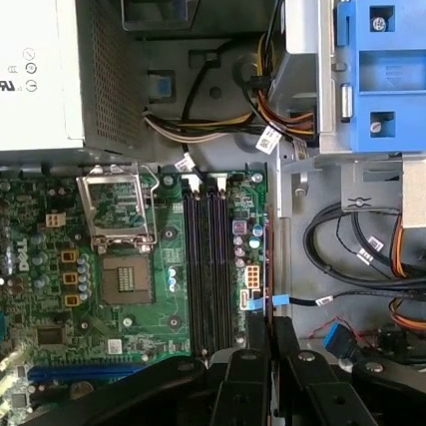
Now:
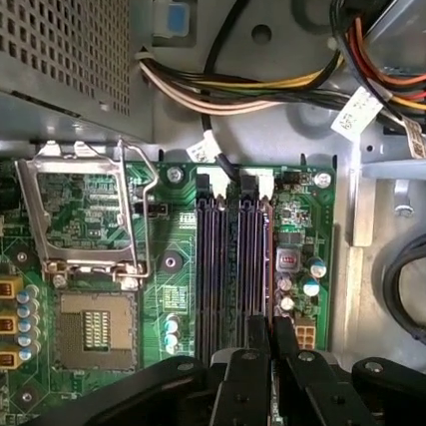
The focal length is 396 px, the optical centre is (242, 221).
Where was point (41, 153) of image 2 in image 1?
[91, 172]
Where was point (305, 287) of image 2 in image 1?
[250, 242]
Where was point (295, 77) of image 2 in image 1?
[237, 117]
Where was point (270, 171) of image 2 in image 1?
[225, 174]
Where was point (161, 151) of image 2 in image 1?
[159, 166]
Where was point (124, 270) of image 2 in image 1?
[141, 240]
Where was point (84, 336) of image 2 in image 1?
[118, 284]
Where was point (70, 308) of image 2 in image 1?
[109, 266]
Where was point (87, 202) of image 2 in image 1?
[116, 200]
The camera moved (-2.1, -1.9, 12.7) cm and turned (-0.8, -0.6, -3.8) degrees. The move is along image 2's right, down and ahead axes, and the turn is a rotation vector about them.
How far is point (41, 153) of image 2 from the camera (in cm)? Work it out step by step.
Same point in image 1: (91, 172)
Lens distortion: small
With the camera's turn undone = (91, 172) rotated by (0.8, 0.6, 3.8) degrees = (99, 157)
Parallax in x = 99 − 41 = 58 px
Pixels from centre = 99 − 242 = -143 px
Depth = (focal length × move right − pixels from centre × move ahead) / parallax = (396 × (-2.1) − (-143) × 12.7) / 58 = (-831.6 − (-1816.1)) / 58 = 984.5 / 58 = 17.0 cm
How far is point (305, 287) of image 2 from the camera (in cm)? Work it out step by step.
Same point in image 1: (250, 242)
Lens distortion: small
With the camera's turn undone = (250, 242) rotated by (0.8, 0.6, 3.8) degrees = (253, 237)
Parallax in x = 253 − 305 = -52 px
Pixels from centre = 253 − 242 = 11 px
Depth = (focal length × move right − pixels from centre × move ahead) / parallax = (396 × (-2.1) − 11 × 12.7) / (-52) = (-831.6 − 139.7) / (-52) = -971.3 / (-52) = 18.7 cm
